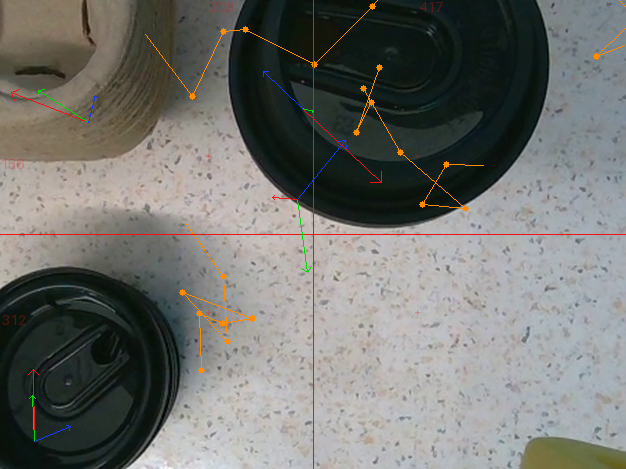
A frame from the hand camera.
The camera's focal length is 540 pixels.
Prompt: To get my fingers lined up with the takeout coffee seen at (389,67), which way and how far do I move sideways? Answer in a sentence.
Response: Measured left/right from the fingertips, the takeout coffee seen at (389,67) sits 3.7 centimeters to the right.

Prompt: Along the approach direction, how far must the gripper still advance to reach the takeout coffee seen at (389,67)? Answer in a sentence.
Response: The along-axis distance from the fingertips to the takeout coffee seen at (389,67) works out to 8.2 centimeters.

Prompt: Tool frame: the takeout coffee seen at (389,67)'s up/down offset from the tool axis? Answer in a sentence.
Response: On the wrist cam picture, the takeout coffee seen at (389,67) is away from where the fingers aim, vertically, by 5.6 centimeters up.

